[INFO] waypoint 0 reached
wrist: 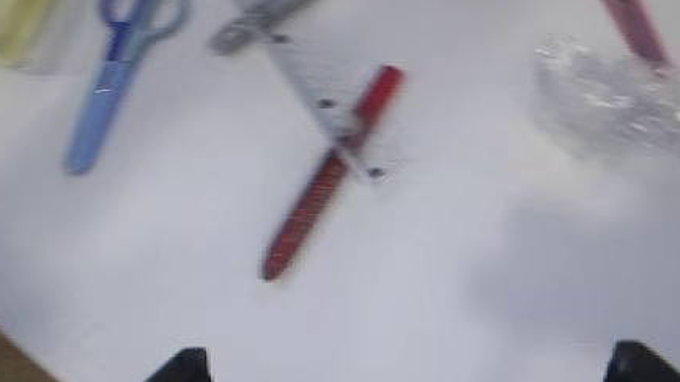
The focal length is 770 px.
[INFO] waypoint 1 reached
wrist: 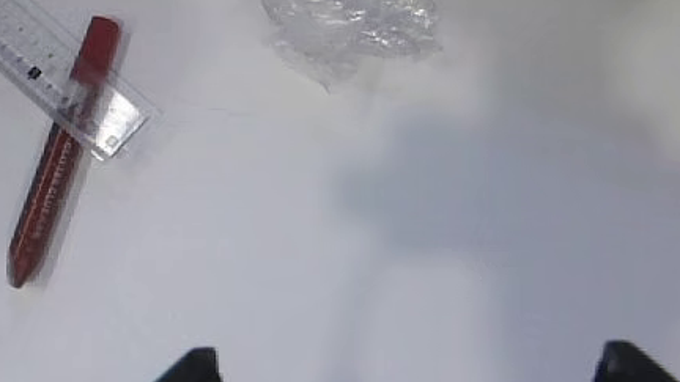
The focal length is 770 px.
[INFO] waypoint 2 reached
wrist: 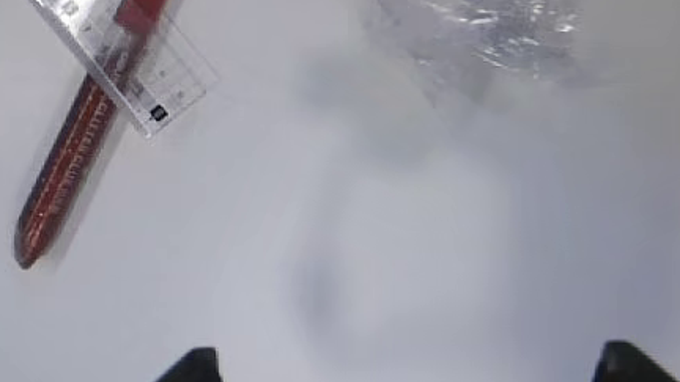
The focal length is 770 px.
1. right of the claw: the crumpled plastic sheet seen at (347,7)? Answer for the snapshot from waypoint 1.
No.
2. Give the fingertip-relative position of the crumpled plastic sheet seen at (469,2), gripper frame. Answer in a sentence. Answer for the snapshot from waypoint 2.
In gripper coordinates, the offset from the fingertips to the crumpled plastic sheet seen at (469,2) is 3.0 cm to the right, 2.0 cm up and 20.8 cm forward.
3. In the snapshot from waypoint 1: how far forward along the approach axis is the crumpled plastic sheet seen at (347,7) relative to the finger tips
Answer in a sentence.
Only counting the approach direction, the crumpled plastic sheet seen at (347,7) is forward of the fingertip plane by 28.1 cm.
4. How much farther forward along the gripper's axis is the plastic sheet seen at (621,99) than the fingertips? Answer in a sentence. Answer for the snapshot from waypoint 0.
The fingertips would draw even with the plastic sheet seen at (621,99) after a forward move of 28.3 cm.
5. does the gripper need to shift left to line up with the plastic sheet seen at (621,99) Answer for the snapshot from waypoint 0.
No.
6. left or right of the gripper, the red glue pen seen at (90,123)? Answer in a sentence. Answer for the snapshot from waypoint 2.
To bring the tool in line with the red glue pen seen at (90,123), nudge it left.
